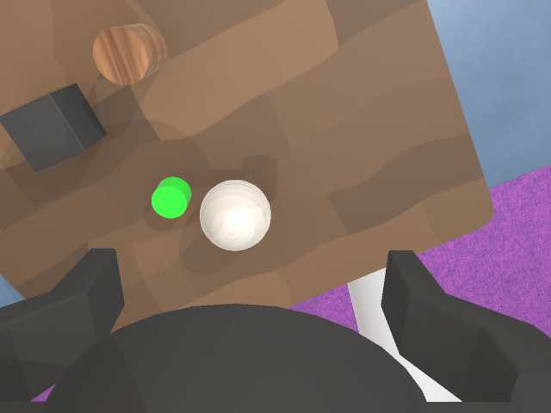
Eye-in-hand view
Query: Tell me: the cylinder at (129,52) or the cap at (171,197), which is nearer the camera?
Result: The cylinder is nearer the lens.
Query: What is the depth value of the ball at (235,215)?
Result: The camera is 9.1 in from the ball at (235,215).
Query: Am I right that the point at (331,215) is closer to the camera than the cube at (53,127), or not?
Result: no
